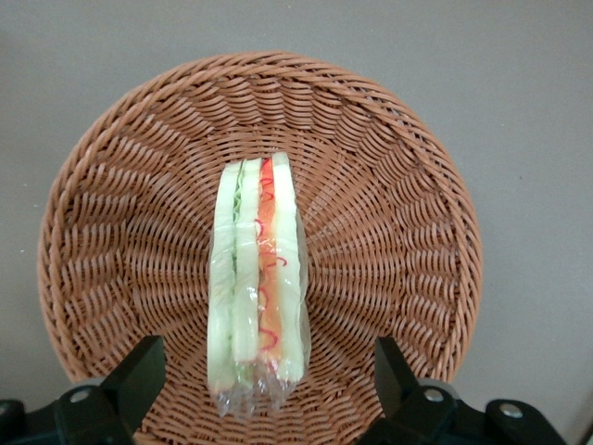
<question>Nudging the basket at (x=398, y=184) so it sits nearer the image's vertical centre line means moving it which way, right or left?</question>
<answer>Left.</answer>
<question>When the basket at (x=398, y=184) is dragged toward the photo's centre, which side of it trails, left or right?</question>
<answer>Right.</answer>
